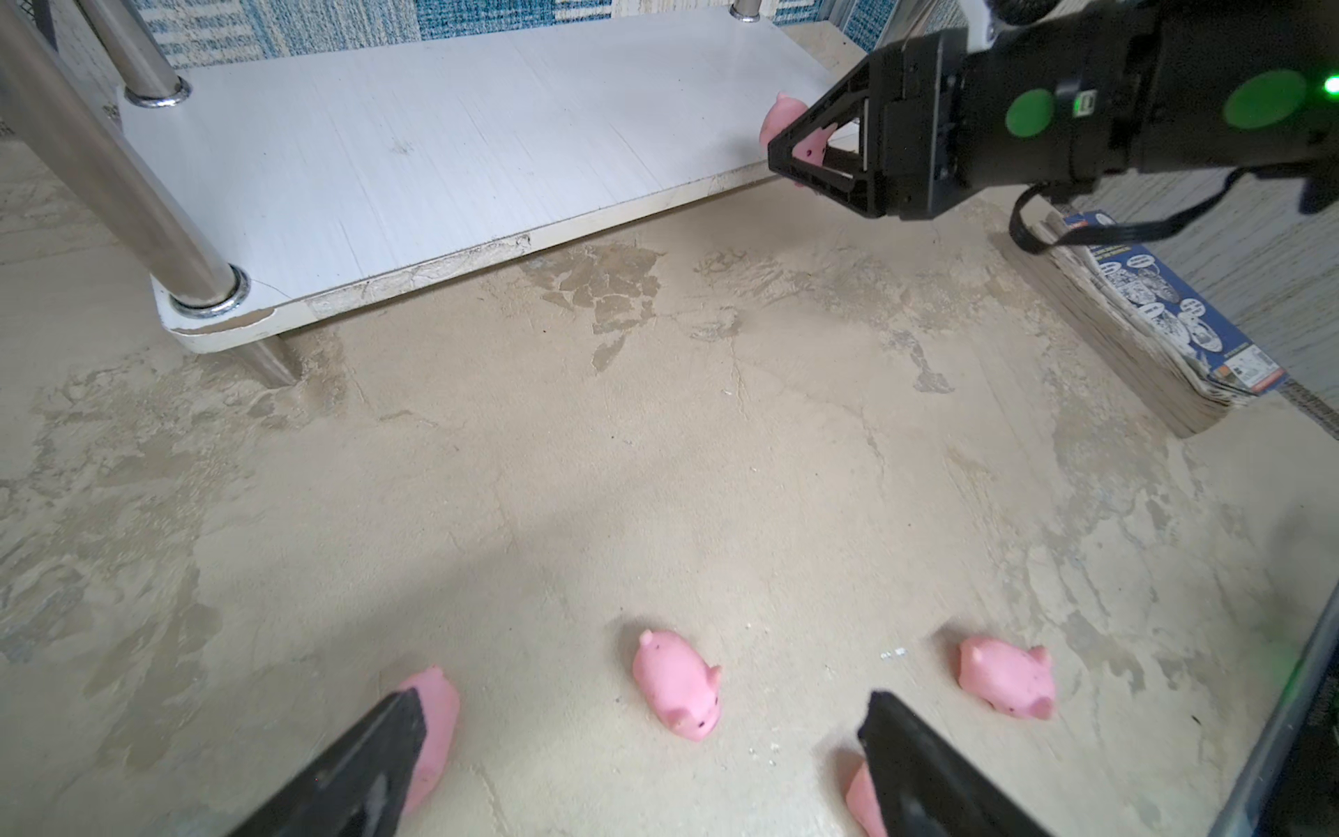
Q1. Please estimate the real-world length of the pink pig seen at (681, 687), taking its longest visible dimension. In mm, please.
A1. 44mm

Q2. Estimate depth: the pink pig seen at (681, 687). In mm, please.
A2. 208mm

